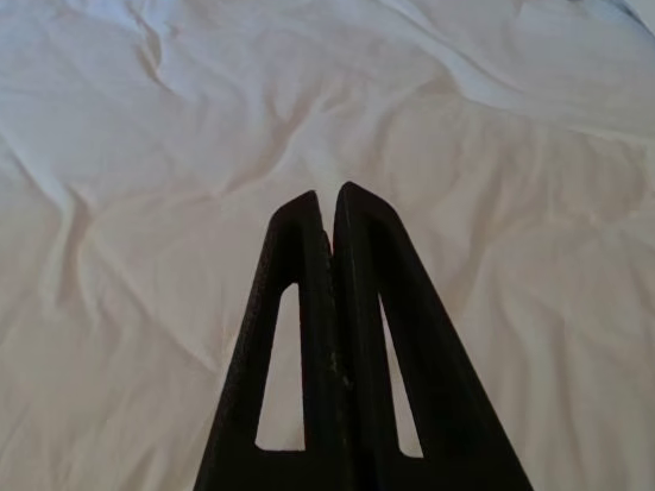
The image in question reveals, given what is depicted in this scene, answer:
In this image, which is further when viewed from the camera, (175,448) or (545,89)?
(545,89)

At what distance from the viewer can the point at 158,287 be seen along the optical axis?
0.547 meters

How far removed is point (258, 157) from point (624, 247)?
0.298 m

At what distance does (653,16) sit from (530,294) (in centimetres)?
37.0

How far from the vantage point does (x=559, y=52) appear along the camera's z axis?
0.799 metres

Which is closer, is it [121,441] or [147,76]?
[121,441]

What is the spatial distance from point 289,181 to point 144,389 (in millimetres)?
232

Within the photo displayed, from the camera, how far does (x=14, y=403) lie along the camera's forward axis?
47.2 cm

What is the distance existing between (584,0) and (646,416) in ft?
1.779

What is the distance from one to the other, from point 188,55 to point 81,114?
140 millimetres

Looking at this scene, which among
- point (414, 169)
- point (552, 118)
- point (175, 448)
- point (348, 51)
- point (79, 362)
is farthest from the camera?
point (348, 51)

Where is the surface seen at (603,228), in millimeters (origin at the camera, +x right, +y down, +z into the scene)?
(207, -13, 609)

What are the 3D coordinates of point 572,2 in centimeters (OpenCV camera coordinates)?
(26.3, -26.4, 86.7)

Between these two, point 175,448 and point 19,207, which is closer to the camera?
point 175,448

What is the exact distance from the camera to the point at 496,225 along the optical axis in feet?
1.993

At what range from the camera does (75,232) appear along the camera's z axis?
1.914 feet

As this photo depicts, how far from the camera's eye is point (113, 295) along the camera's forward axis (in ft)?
1.763

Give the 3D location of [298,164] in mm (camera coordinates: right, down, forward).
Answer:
(-26, -69, 657)

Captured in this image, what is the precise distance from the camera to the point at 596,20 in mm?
843

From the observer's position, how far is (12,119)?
689 mm

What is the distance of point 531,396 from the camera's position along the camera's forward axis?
0.488 meters

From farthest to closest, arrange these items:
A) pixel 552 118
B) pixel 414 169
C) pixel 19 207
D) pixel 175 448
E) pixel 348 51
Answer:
pixel 348 51 > pixel 552 118 > pixel 414 169 > pixel 19 207 > pixel 175 448

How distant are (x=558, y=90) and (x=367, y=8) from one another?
23.3cm
